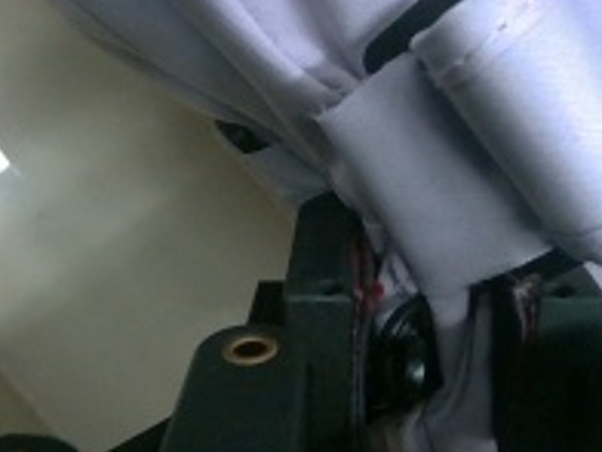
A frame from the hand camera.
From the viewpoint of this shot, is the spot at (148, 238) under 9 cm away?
No
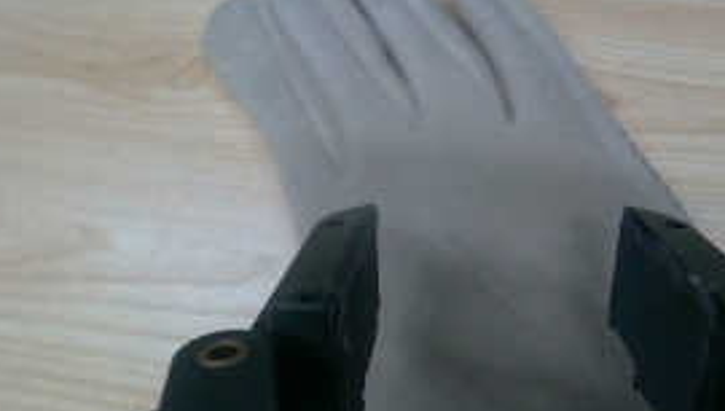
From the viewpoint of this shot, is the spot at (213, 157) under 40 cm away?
Yes
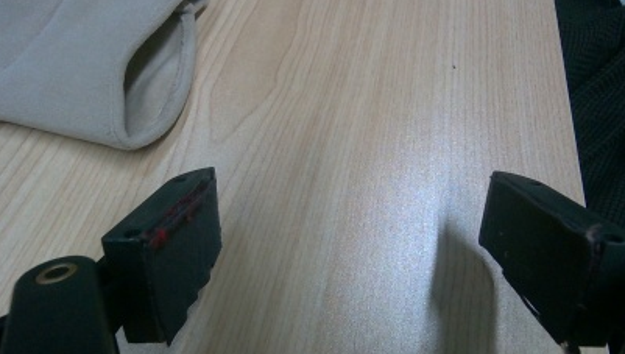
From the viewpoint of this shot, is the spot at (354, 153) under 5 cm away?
No
